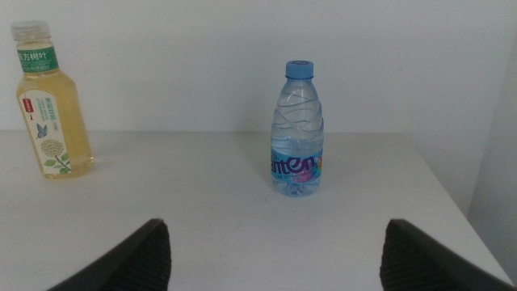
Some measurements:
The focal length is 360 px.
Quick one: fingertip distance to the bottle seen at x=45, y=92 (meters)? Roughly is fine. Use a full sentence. From the fingertips, the distance to the bottle seen at x=45, y=92 comes to 0.44 m.
